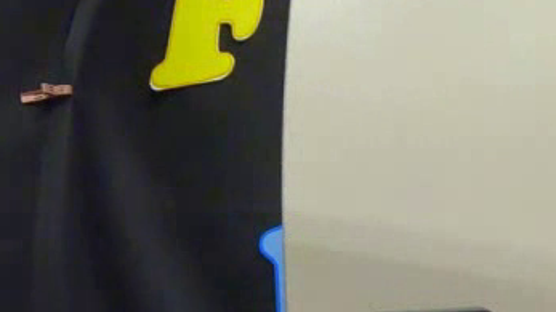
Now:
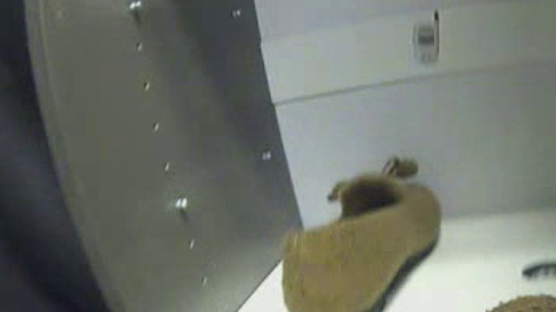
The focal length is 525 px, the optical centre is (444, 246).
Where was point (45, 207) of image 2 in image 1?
out of view
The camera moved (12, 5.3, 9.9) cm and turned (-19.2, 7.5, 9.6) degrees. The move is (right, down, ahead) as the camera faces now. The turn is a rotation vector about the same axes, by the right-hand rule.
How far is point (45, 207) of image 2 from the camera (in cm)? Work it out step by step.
In image 1: out of view, so can't triangulate
Depth ~ 65.3 cm
